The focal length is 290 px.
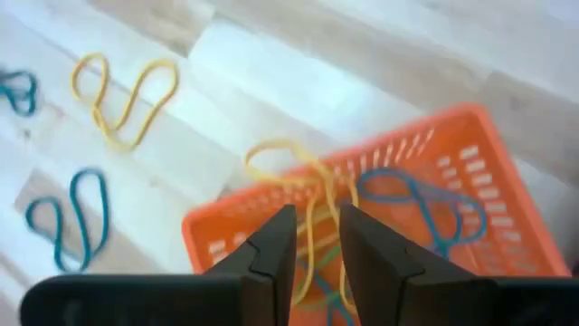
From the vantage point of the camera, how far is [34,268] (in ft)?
0.760

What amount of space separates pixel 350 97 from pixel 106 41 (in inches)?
8.10

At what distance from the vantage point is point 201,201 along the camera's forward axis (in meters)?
0.210

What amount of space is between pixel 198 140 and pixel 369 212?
0.130 meters

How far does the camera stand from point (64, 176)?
9.26 inches

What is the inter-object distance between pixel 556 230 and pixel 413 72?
0.402 ft

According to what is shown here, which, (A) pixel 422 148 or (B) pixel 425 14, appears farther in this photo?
(B) pixel 425 14

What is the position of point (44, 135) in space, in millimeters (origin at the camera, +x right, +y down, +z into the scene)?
(-206, -25, 243)

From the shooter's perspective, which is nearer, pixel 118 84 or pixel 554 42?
pixel 554 42

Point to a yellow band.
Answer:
[308,177]

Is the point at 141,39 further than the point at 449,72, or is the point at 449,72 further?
the point at 141,39

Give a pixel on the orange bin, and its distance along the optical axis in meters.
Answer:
(470,172), 0.159 meters

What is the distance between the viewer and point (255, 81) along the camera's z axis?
0.211 metres

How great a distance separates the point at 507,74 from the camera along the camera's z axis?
0.587 ft

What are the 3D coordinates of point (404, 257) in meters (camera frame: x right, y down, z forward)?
(0.026, 0.021, 0.067)

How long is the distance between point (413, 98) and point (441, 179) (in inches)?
2.13

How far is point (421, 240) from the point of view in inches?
6.97

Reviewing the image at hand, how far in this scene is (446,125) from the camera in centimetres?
14.1

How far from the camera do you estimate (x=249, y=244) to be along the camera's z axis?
2.88 inches
